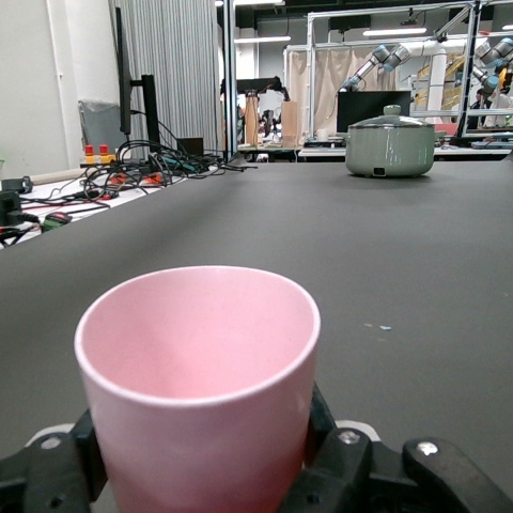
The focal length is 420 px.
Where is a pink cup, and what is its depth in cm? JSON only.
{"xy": [196, 357], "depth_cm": 15.1}
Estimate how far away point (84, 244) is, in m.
0.528
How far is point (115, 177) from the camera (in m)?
1.246
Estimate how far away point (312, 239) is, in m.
0.515
